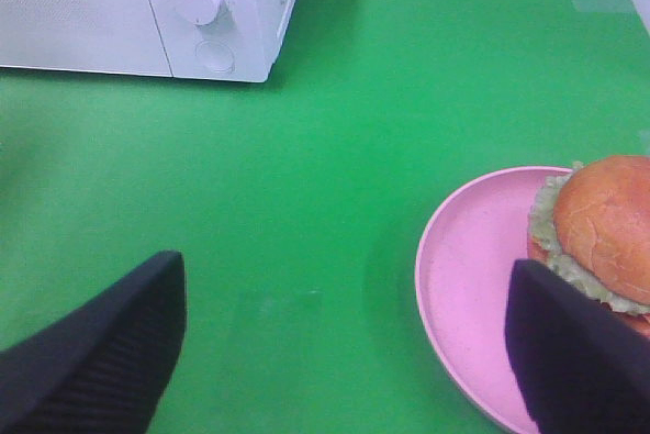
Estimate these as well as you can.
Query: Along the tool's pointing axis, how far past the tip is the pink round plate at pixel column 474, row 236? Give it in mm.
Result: 261
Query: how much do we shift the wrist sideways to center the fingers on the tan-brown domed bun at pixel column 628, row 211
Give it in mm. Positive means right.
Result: 166
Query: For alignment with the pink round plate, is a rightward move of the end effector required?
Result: yes
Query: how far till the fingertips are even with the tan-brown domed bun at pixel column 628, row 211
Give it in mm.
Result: 186
